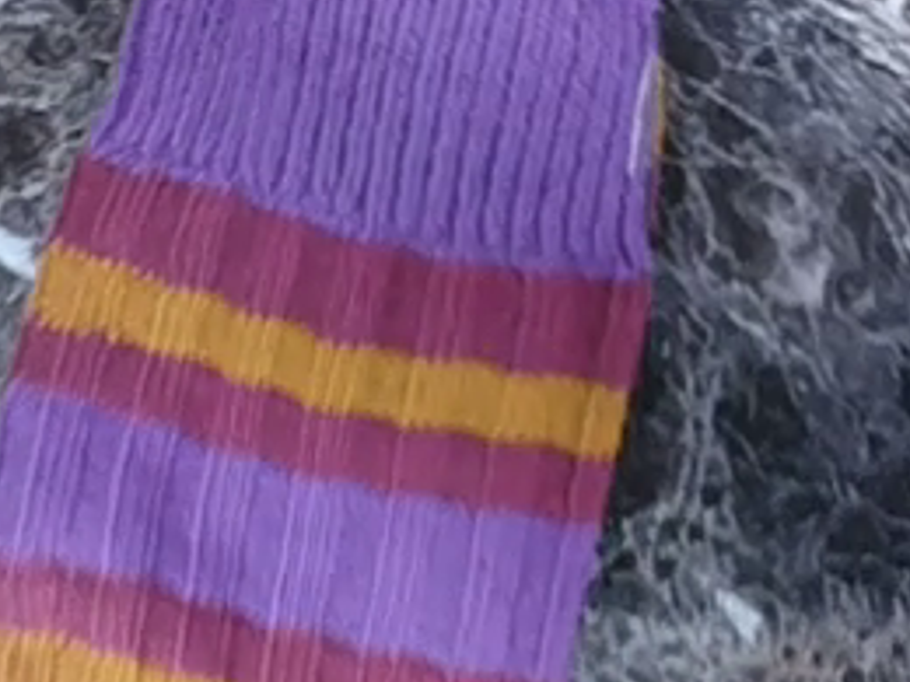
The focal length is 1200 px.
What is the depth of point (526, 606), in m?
0.16
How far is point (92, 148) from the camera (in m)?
0.15
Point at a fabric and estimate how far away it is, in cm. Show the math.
Location: (313, 421)
Endpoints: (8, 387), (598, 525)
Size in the image = sqrt((598 - 8)^2 + (525 - 387)^2) = 606 px
True size ≈ 8.2 cm
Distance = focal length * true size / size in the image = 1200 * 8.2 / 606 = 16.2 cm
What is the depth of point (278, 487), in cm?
15.4
